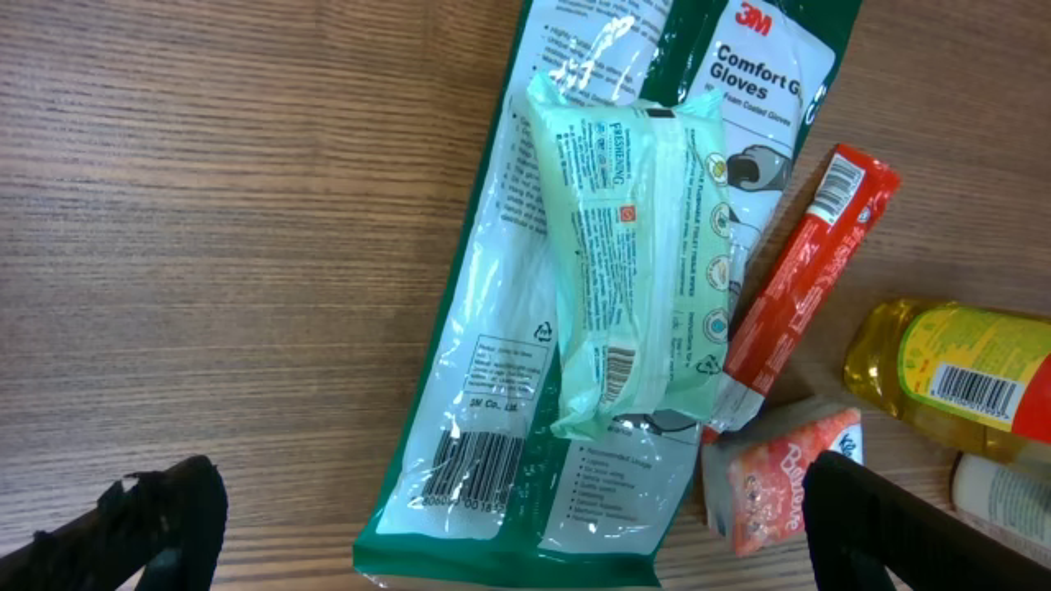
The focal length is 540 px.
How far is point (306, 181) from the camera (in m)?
0.189
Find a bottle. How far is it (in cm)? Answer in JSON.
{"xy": [946, 363], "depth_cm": 23.0}
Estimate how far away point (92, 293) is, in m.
0.174
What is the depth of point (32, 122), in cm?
16.4
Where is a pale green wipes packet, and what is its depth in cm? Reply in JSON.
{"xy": [633, 163], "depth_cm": 17.8}
